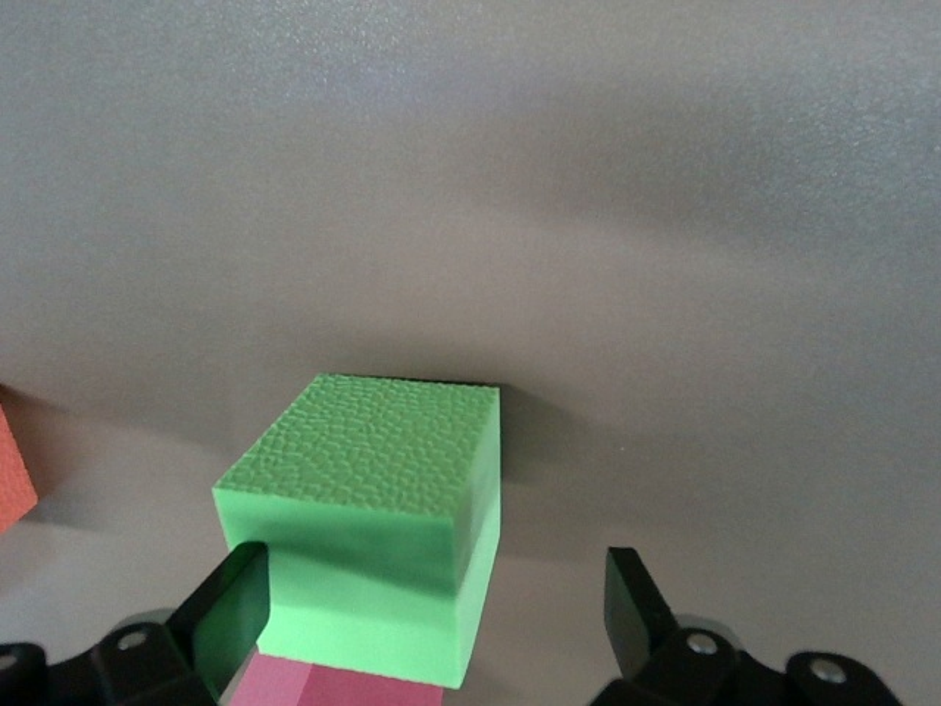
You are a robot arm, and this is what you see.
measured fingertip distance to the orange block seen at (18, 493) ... 17.9 cm
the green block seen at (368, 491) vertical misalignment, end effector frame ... up by 3.3 cm
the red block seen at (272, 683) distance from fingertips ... 10.1 cm
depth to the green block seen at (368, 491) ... 13.5 cm
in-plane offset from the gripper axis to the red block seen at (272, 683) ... left by 6.6 cm; down by 6.4 cm
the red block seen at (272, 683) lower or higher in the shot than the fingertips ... lower
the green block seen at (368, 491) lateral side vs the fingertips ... left
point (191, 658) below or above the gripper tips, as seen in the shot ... below
